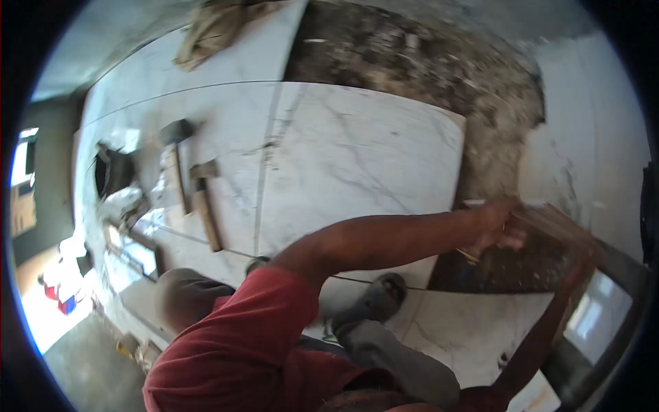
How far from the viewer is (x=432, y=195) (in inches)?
19.59

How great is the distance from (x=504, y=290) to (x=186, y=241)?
3.861 ft

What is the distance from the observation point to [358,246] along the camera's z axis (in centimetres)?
24.8

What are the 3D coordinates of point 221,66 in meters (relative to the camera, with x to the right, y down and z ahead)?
(-0.359, -0.465, 0.467)

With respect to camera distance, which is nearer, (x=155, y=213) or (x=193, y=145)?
(x=193, y=145)

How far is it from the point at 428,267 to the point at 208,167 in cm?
69.8

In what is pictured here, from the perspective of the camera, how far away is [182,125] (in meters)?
0.498

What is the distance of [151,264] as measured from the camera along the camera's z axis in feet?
1.846

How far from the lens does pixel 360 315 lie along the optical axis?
535 millimetres

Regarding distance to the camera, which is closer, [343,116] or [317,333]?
[343,116]

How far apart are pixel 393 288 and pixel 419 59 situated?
2.136ft

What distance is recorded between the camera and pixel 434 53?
437 millimetres

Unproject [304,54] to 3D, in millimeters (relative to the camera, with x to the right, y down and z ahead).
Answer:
(-87, -452, 464)

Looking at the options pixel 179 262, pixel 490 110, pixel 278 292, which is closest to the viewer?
pixel 278 292

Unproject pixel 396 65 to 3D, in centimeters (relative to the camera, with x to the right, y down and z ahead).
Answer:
(16.8, -41.1, 45.7)

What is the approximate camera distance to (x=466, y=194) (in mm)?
531

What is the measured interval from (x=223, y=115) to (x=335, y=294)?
60.6cm

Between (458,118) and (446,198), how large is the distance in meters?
0.220

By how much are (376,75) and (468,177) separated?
0.385m

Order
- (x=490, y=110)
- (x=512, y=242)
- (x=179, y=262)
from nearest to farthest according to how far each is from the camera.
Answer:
1. (x=512, y=242)
2. (x=490, y=110)
3. (x=179, y=262)

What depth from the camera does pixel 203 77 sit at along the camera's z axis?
477 mm

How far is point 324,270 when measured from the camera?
0.819 feet

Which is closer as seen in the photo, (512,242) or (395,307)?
(512,242)
